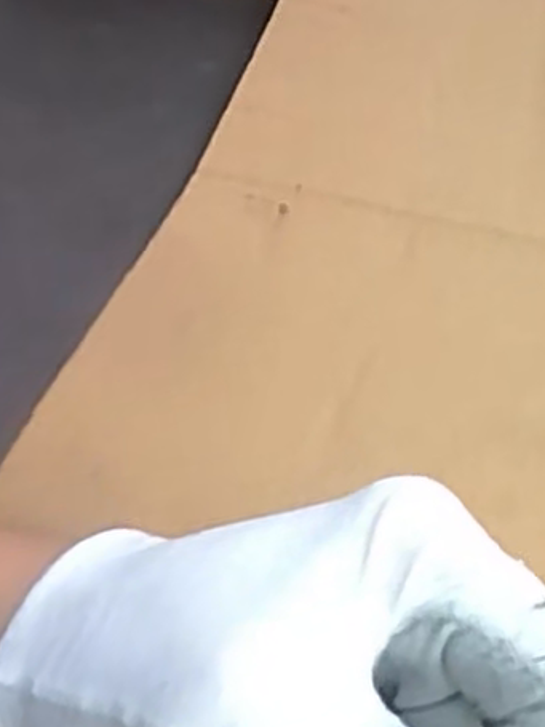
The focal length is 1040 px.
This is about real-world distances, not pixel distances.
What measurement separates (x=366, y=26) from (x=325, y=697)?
15.87 inches

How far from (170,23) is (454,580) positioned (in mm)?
1432

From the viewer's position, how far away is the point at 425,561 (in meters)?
0.184

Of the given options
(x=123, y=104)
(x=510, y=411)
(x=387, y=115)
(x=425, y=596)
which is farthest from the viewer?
(x=123, y=104)

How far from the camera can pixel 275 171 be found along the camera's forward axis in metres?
0.439

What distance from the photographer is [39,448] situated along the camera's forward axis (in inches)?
12.75

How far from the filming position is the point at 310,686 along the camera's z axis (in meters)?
0.166

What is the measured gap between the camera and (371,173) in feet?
1.443

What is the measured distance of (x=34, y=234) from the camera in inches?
57.72

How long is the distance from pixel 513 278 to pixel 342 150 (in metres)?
0.103

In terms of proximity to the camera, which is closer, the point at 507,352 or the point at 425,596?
the point at 425,596

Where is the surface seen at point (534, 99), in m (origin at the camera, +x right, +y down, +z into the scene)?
(0.124, -0.125, 0.476)

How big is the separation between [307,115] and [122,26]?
1.197 m

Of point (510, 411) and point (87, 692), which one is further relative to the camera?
point (510, 411)

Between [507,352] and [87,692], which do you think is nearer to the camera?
[87,692]

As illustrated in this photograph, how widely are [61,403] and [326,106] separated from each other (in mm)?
207

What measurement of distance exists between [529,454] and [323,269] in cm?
11.5

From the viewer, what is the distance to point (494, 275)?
1.294ft

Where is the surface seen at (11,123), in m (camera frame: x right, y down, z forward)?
(-0.370, -0.344, 1.499)

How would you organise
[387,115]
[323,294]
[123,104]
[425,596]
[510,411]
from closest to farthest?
[425,596] → [510,411] → [323,294] → [387,115] → [123,104]

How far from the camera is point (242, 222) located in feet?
1.361

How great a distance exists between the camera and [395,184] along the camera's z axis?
435mm

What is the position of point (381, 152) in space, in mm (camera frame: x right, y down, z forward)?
(48, -93, 448)
